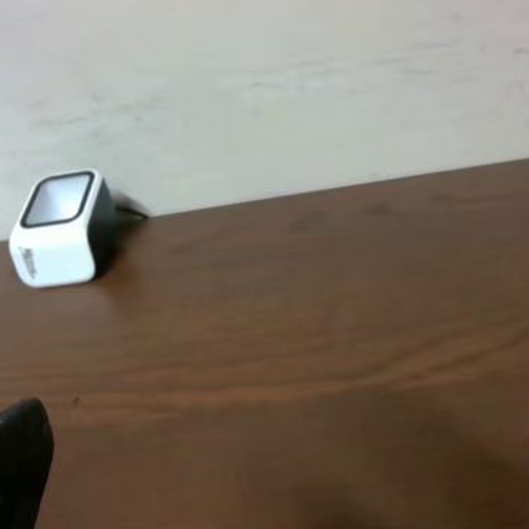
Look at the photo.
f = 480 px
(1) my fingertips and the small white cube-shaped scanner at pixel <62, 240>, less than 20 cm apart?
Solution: No.
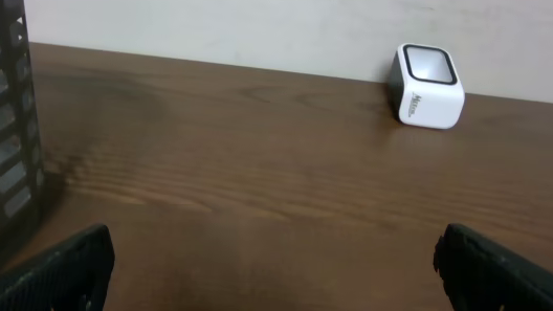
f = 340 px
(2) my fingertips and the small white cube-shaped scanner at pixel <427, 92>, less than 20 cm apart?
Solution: No.
